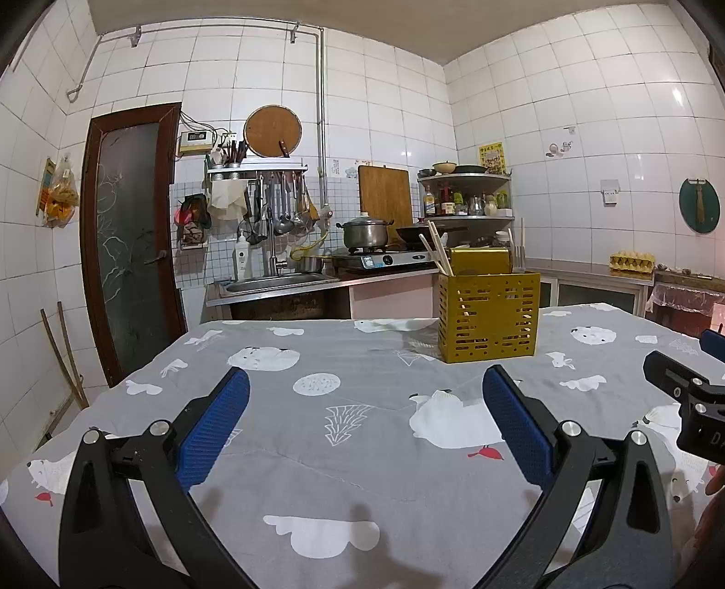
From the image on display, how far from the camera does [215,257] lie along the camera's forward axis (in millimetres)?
1461

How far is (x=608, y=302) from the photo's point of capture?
3.313 feet

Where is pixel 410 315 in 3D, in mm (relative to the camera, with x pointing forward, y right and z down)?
(1528, 260, 116)

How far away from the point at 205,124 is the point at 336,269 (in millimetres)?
1227

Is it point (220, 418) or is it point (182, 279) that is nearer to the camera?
point (220, 418)

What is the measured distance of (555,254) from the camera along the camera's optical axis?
170.3cm

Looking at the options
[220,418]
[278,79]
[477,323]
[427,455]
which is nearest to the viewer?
[220,418]

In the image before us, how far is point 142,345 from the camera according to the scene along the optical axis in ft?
4.259

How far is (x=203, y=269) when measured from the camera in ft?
4.702

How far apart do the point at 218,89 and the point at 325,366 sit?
6.004 feet

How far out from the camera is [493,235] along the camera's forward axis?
83.85 inches

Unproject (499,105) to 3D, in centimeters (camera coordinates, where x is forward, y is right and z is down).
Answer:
(177.7, 115.0, -157.9)

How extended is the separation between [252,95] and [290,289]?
52.79 inches

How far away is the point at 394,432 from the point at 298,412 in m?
0.110

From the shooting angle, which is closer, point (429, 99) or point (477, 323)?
point (477, 323)

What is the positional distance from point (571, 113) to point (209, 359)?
238.5cm

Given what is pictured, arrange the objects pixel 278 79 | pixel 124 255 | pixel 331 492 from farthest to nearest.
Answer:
pixel 278 79 > pixel 124 255 > pixel 331 492

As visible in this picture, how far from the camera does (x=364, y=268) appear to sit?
4.434ft

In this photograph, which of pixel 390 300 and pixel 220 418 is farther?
pixel 390 300

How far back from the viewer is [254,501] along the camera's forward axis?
16.3 centimetres

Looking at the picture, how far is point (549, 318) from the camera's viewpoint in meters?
0.523

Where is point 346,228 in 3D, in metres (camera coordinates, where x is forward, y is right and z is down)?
(1.537, -0.090, -0.366)

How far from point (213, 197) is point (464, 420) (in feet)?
4.763
